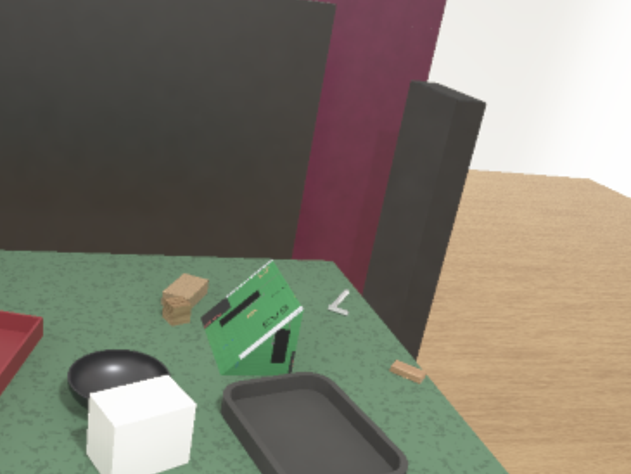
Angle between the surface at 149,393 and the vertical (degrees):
90
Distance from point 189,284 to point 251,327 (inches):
6.7
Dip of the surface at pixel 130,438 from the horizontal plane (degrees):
90
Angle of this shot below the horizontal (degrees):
20
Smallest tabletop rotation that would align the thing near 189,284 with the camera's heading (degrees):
10
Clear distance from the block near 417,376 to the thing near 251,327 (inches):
5.3
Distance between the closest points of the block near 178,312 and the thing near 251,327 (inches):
0.7
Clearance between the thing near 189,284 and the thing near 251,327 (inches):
0.8
